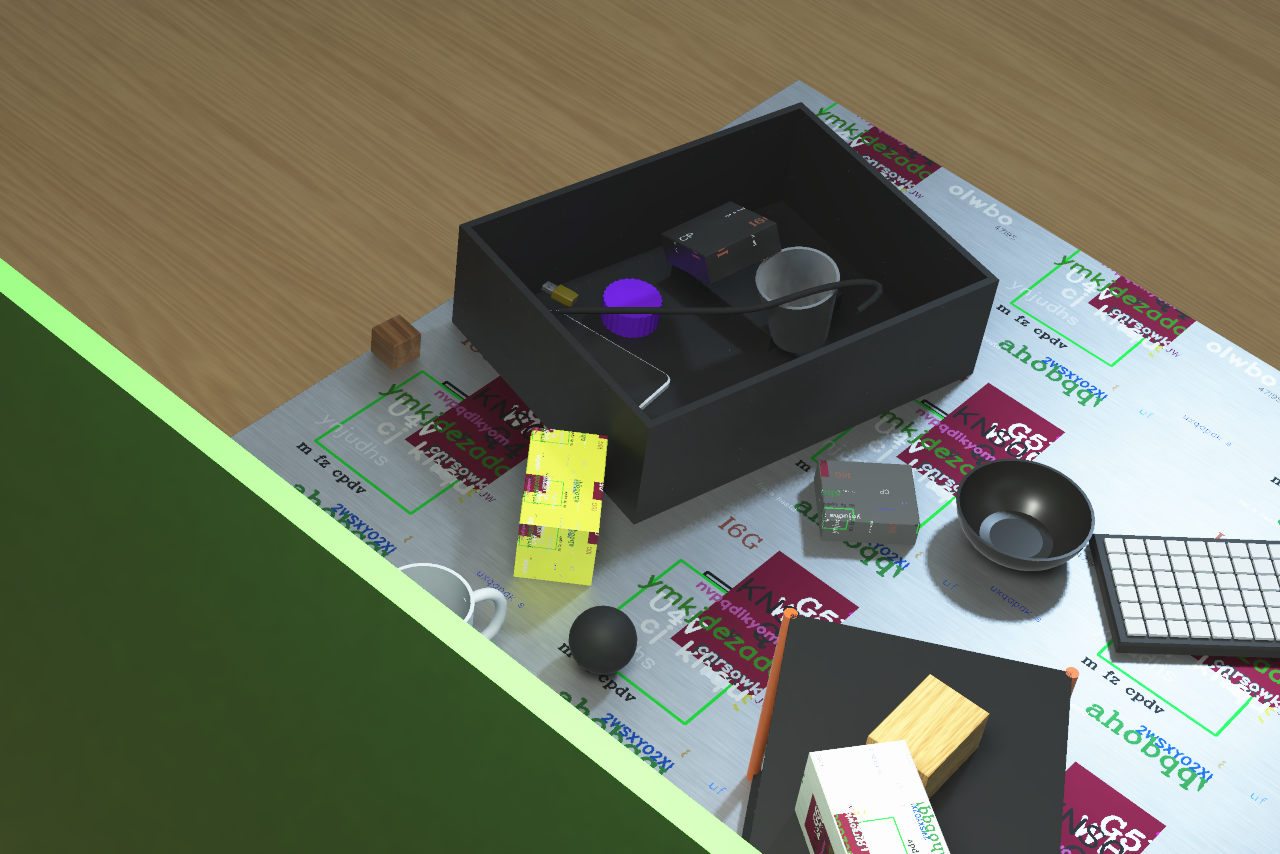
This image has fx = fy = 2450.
Does a 4cm opening suffice to grasp the box at (866, 502) across its width?
no

what is distance of the cube at (395, 342) to the camera
Report lengths in centimetres. No need to be exact.
That's 224cm.

what is distance of the block at (934, 730) to the camera
Report lengths in centimetres. No need to be exact.
172cm, roughly.

